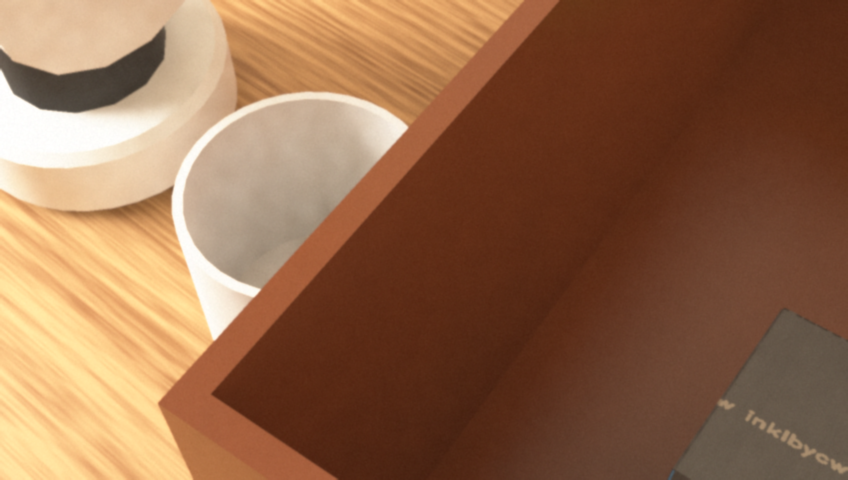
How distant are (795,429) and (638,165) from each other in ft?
0.493

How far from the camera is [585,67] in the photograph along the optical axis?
0.310m

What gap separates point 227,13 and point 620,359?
23.8cm

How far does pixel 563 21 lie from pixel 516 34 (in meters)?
0.021

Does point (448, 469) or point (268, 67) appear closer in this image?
point (448, 469)

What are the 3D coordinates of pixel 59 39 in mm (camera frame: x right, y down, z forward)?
(-120, -66, 376)

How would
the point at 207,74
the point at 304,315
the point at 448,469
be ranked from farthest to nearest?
the point at 207,74
the point at 448,469
the point at 304,315

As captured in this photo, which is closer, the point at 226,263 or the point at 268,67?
the point at 226,263

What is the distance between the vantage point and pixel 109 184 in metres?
0.432

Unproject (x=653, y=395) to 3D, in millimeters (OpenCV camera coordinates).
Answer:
(79, 54, 393)

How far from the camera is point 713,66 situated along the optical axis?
1.480 feet

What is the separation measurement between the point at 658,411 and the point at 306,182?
147 mm

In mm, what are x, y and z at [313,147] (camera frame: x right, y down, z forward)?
(-38, -32, 392)

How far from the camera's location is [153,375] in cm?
40.5

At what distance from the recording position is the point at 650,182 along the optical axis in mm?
446

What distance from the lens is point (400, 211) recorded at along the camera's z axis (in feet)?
0.809

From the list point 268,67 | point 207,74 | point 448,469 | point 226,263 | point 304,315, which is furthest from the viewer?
point 268,67

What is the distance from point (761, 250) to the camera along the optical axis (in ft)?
1.401

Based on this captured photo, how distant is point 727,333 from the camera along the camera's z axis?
0.407 metres

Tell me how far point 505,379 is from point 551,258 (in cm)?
4.9

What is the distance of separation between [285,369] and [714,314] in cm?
22.2

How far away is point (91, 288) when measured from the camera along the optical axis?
42.7cm

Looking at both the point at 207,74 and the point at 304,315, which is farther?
the point at 207,74
